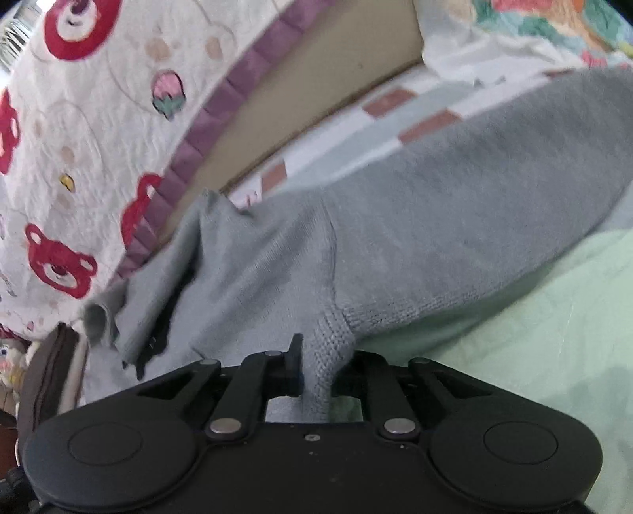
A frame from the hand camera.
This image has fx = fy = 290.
How far away does the quilt at (99,131) sit from the point where this was shot? Answer: roughly 363 mm
Give the 3D distance separating point (237,231) and point (253,39). Answer: roughly 279 mm
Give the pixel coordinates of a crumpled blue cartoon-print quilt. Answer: not in view
How far back from the lens is point (540,375)? Answer: roughly 103 mm
